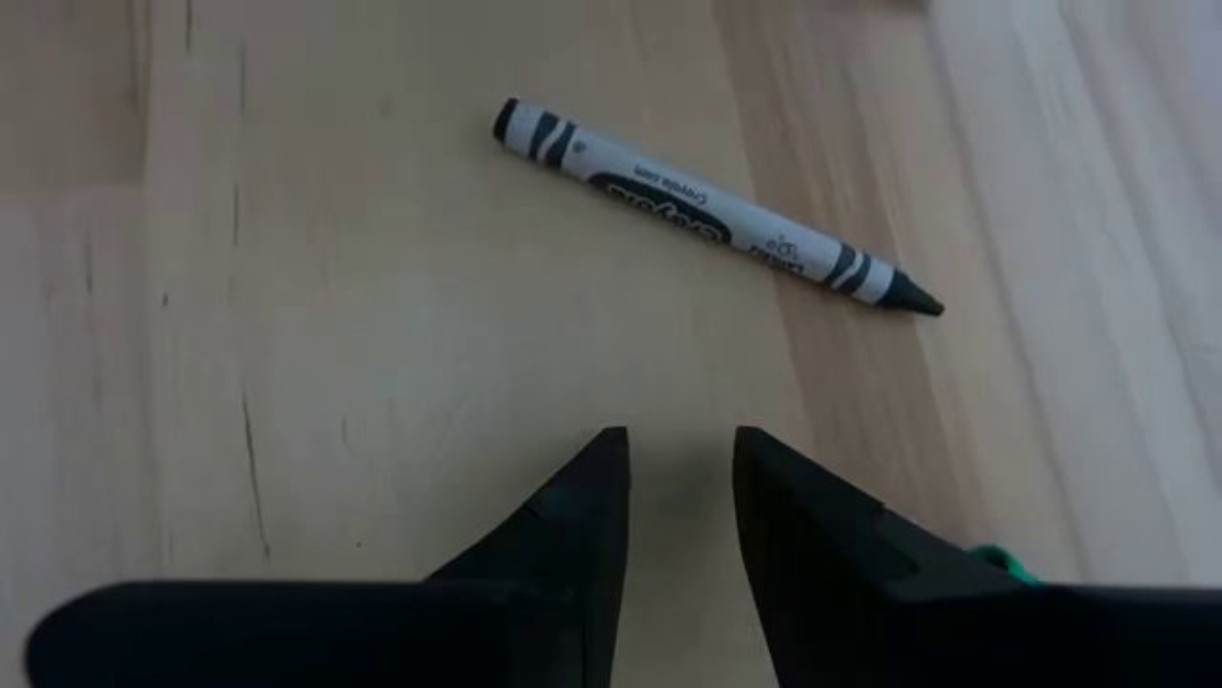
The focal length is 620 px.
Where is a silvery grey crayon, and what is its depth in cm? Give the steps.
Position in the image: (531, 132)
Opposite edges: (499, 118), (941, 314)
Span in pixels = sqrt((941 - 499)**2 + (314 - 118)**2) = 484 px
Physical span ~ 9.1 cm
Depth = focal length * physical span / span in pixels = 620 * 9.1 / 484 = 11.7 cm
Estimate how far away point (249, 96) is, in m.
0.107
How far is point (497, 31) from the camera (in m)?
0.117
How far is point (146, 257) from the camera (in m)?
0.099
